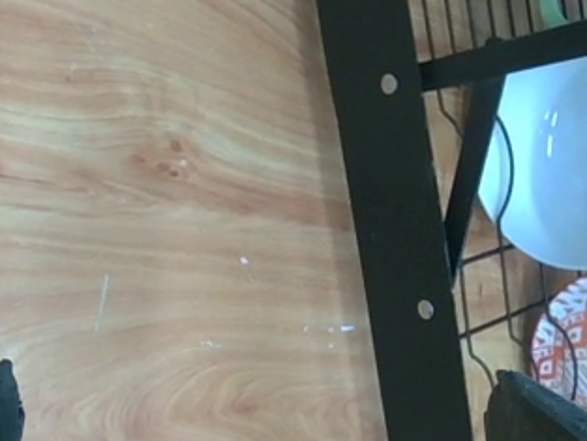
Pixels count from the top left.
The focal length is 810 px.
How far is the point at (75,27) from where the picture was taken? Tell me briefly.
It's about 31.4 cm away.
So how far is the point at (415,338) from the point at (197,64)? Tell me briefly.
Best guess: 15.0 cm.
Say which is nearer to the lens: the point at (475,417) or the point at (233,363). Tell me briefly.
Going with the point at (233,363).
what is distance of the point at (437,258) to the camera
Tell me briefly.
That's 33.4 cm.
From the point at (479,21), how far is the point at (75,27)? Tell me briefly.
Somewhere around 22.4 cm.
the point at (479,21) or the point at (415,338) nearer to camera
Tell me briefly.
I'd say the point at (415,338).
What's the depth of the point at (197,64) in this frame? Tell me briefly.
The camera is 34.9 cm from the point at (197,64).
Based on this photo, what's the distance between the point at (437,258) and the point at (233,363)? Tell me briefly.
Just about 9.9 cm.
